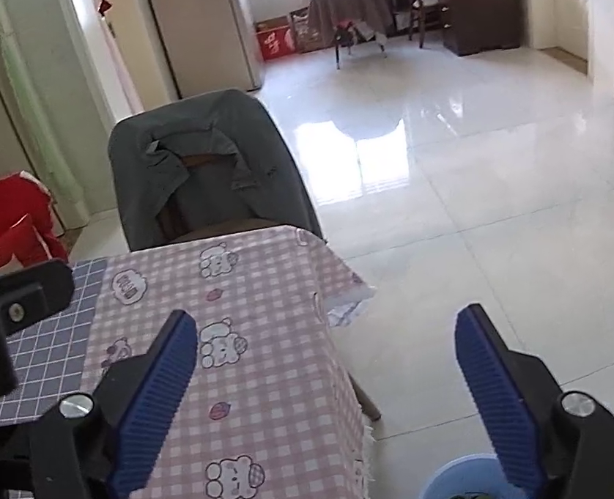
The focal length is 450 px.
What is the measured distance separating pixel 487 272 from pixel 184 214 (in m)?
1.052

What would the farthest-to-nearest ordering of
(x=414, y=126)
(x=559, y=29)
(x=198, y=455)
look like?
(x=559, y=29), (x=414, y=126), (x=198, y=455)

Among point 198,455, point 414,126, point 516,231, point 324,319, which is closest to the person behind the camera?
point 198,455

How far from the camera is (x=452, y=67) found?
3203mm

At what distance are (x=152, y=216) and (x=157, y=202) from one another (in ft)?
0.153

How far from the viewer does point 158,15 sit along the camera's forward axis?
325.0 cm

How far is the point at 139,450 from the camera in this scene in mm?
79

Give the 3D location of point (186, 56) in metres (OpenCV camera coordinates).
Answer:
(-1.044, -1.616, 3.495)

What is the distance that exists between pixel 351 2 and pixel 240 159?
9.426 ft

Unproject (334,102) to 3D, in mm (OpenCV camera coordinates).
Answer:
(193, -1035, 3078)

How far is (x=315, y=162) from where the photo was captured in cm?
243.3

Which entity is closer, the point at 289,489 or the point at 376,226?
the point at 289,489

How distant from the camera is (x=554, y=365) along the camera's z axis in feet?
3.767

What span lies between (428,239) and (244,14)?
8.990 feet

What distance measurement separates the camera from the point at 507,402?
0.083 meters

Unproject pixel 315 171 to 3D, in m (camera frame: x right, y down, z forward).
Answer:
(0.044, -0.407, 2.350)

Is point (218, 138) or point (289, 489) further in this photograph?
point (218, 138)

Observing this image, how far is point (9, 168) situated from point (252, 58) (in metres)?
2.284

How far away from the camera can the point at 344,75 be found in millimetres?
3548

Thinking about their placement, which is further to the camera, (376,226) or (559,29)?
(559,29)

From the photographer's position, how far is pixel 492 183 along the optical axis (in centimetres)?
191.2

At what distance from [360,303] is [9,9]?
2320 millimetres

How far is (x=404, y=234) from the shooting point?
1782 mm
